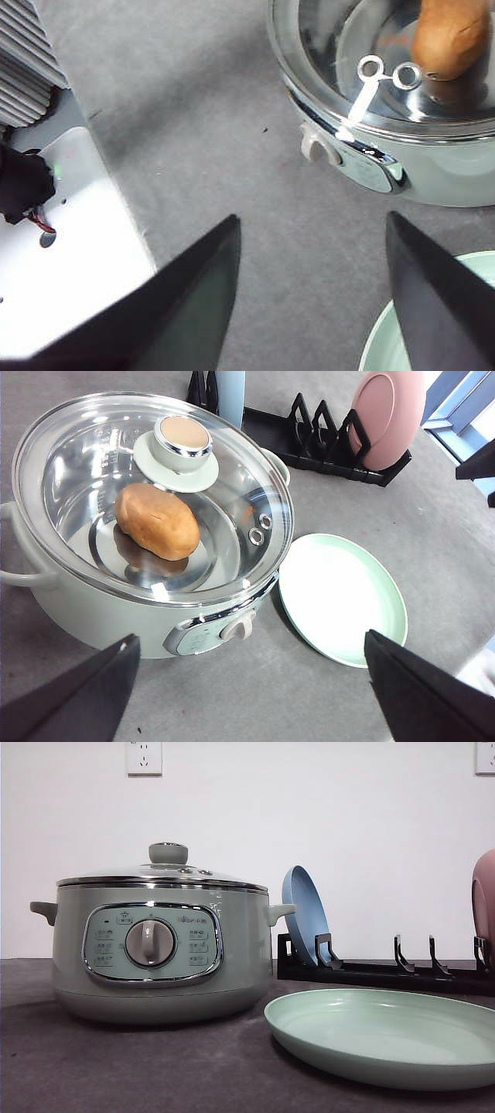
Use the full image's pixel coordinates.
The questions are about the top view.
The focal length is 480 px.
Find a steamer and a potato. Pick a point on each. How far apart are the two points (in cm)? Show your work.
Steamer: at (430, 170), depth ≈ 29.2 cm
Potato: at (452, 20), depth ≈ 33.1 cm
Offset across the image ≈ 10.2 cm
Depth offset = 33.1 − 29.2 = 3.9 cm
Distance = √(offset across the image² + depth offset²) = √(10.2² + 3.9²) = 10.9 cm
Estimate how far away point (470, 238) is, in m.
0.362
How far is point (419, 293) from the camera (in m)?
0.095
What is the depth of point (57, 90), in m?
1.688
